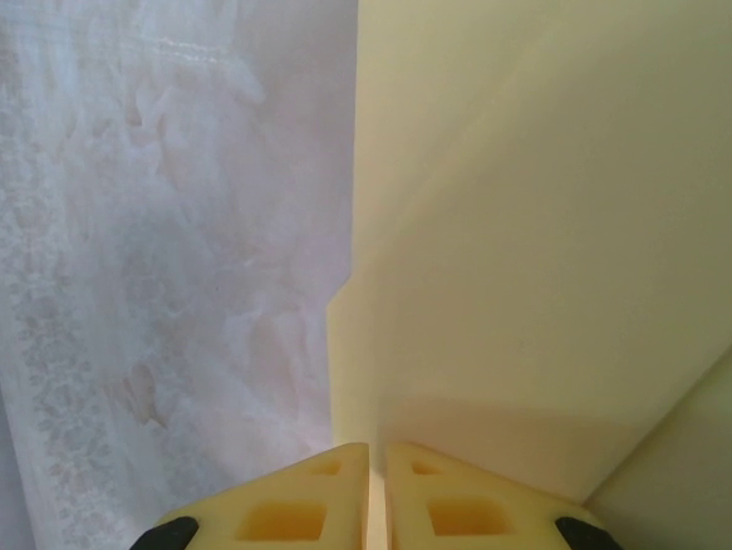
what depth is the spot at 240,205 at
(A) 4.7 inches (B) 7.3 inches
A
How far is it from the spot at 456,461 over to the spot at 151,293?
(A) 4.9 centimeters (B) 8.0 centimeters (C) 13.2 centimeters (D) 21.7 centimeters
C
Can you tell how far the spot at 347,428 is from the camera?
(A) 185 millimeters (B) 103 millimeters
B
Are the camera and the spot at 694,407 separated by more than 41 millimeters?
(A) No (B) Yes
B
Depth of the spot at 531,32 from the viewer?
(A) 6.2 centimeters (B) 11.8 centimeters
A
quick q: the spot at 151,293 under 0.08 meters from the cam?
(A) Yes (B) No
B
